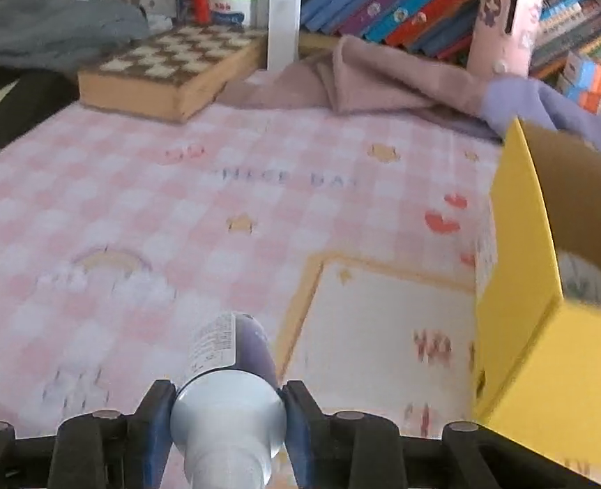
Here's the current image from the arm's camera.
In this image, the depth of the wooden chessboard box at pixel [173, 73] is roughly 553 mm.
In this image, the depth of the small bottle at pixel [229, 384] is roughly 116 mm.
The distance from the camera to the pink-purple cloth at pixel [417, 91] exceeds that to pixel [292, 198] by 158 mm.
